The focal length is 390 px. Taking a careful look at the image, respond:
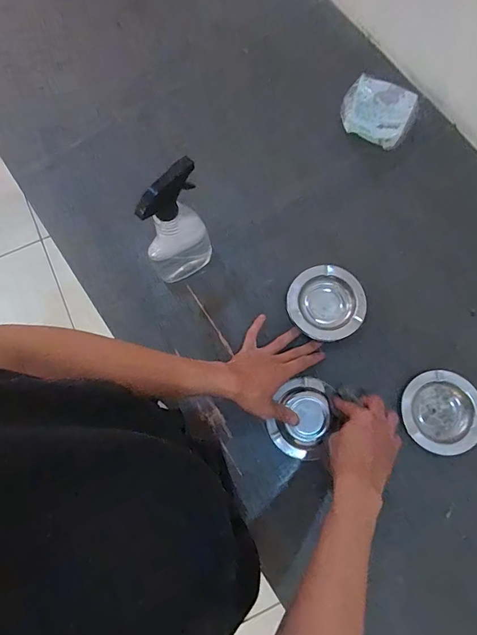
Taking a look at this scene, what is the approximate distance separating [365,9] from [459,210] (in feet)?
1.342

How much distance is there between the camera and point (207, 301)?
0.639 metres

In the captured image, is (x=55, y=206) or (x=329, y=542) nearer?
(x=329, y=542)

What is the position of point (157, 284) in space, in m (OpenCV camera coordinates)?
(-0.131, -0.053, 0.642)

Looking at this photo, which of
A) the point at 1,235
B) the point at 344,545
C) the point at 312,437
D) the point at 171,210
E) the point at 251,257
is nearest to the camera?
the point at 344,545

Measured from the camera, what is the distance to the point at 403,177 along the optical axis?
690mm

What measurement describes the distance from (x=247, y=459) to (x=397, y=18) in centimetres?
81.2

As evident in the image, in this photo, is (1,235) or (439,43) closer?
(439,43)

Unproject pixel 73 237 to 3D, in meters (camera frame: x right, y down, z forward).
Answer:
(-0.279, -0.135, 0.669)

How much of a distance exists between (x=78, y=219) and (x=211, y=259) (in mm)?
241

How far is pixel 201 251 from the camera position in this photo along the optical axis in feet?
2.057

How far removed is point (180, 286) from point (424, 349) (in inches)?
15.66

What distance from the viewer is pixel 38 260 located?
1398 millimetres

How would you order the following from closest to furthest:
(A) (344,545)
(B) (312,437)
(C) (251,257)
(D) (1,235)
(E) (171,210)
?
(A) (344,545)
(E) (171,210)
(B) (312,437)
(C) (251,257)
(D) (1,235)

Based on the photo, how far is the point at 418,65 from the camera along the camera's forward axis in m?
0.737

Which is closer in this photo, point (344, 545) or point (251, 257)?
point (344, 545)

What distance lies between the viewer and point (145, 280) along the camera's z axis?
645 millimetres

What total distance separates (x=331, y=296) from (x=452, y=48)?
20.91 inches

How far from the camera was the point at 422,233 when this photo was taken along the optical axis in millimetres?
682

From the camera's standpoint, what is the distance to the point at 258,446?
1.941 feet

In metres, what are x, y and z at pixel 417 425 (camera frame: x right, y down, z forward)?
(0.263, 0.160, 0.581)

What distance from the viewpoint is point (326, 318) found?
610 millimetres

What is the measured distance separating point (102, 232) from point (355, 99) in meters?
0.477
